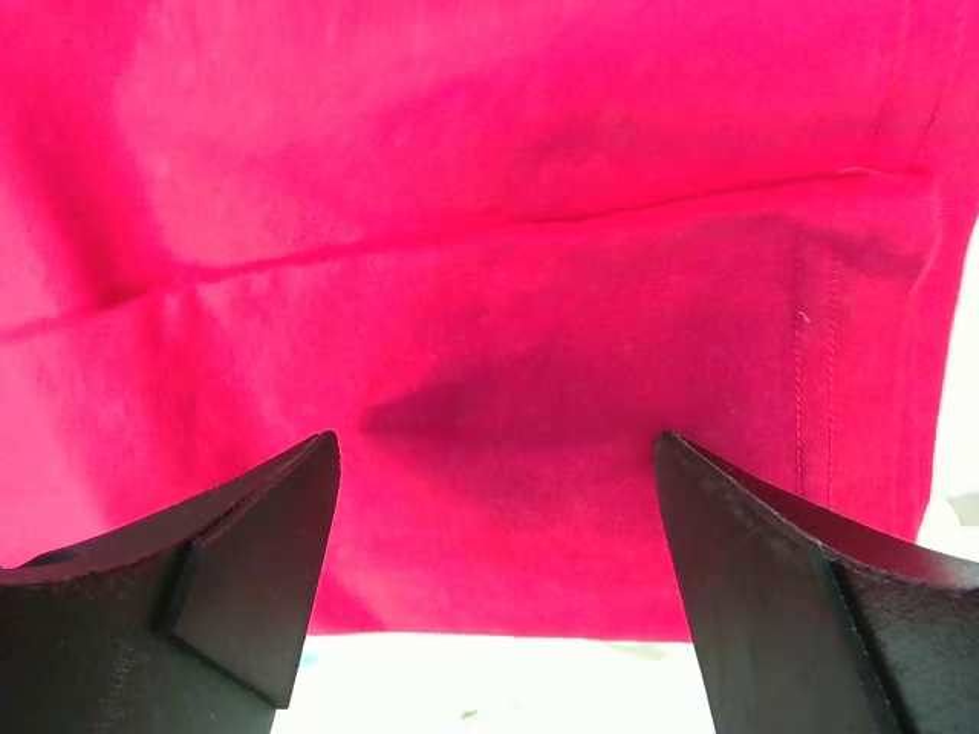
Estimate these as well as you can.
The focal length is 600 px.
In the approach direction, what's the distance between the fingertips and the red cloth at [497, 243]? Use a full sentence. The along-axis distance from the fingertips to the red cloth at [497, 243] works out to 2.8 centimeters.
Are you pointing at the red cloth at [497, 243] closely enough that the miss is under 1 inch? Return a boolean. False
